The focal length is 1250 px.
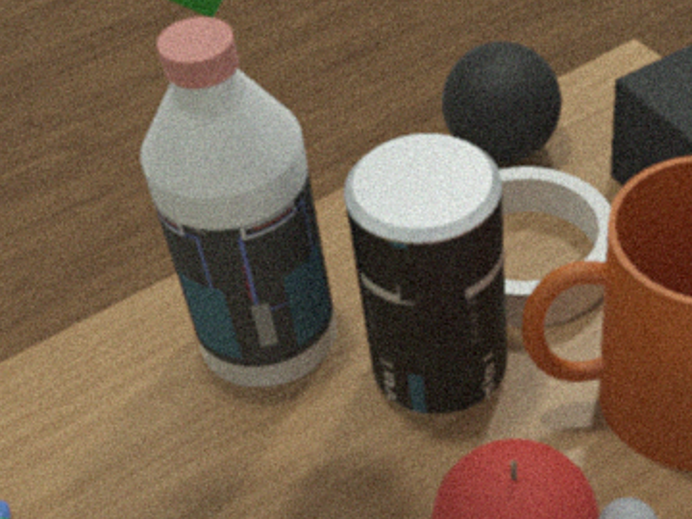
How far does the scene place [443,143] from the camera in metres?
0.54

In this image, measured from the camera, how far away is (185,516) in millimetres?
563

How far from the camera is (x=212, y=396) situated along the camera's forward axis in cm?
61.1

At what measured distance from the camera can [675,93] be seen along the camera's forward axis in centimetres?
62.8

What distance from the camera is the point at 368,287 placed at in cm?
54.0
